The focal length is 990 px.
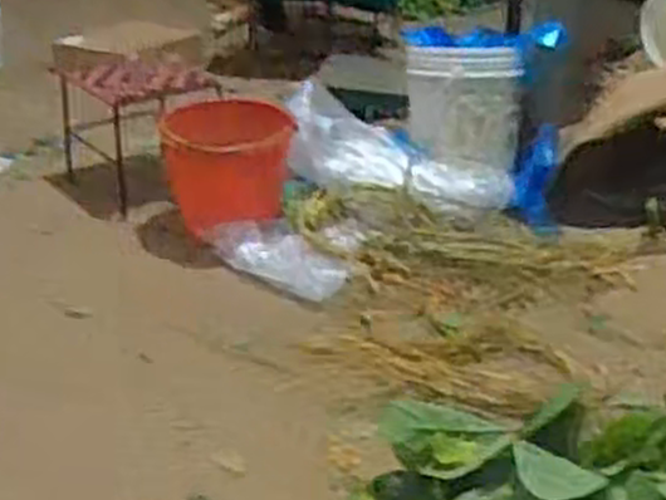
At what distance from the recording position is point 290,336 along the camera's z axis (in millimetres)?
1499

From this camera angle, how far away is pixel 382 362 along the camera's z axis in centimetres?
143.6

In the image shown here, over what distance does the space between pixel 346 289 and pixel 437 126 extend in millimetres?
513

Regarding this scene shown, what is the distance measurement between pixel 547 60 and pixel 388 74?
361mm

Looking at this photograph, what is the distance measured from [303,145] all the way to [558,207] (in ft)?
1.608

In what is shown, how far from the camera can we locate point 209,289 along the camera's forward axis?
5.234 feet

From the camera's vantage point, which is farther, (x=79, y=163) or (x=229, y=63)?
(x=229, y=63)

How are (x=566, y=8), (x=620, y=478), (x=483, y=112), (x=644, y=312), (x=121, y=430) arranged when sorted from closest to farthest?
1. (x=620, y=478)
2. (x=121, y=430)
3. (x=644, y=312)
4. (x=483, y=112)
5. (x=566, y=8)

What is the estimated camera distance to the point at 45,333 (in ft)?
4.833

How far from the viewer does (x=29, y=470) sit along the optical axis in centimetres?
122.0

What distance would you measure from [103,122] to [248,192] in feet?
1.124

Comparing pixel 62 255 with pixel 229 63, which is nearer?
pixel 62 255

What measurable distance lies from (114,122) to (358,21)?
105.1 centimetres

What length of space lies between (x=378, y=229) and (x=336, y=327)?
0.271 metres

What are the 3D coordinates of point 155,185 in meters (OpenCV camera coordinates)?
(-0.328, -0.119, 1.832)

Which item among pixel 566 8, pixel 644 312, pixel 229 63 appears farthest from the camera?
pixel 229 63

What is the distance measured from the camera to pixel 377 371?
55.83 inches

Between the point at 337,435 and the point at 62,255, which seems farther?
the point at 62,255

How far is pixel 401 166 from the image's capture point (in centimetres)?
181.7

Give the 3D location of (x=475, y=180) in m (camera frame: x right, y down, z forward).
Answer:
(0.264, -0.129, 1.845)

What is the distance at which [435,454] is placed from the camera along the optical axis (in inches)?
30.62

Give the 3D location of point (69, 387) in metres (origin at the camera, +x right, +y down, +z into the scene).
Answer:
(-0.363, 0.190, 1.370)

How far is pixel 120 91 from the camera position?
1.852 metres
